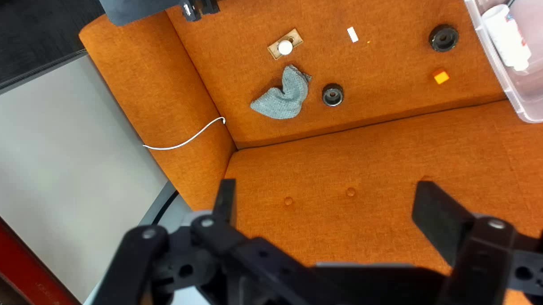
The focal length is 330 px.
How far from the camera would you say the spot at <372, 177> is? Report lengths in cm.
86.2 centimeters

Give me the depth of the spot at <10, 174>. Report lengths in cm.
68.5 centimeters

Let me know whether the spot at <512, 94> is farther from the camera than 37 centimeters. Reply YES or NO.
YES

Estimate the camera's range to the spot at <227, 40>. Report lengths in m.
0.928 meters

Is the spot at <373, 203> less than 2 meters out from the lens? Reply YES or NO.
YES

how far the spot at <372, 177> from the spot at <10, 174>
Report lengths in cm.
83.5 centimeters

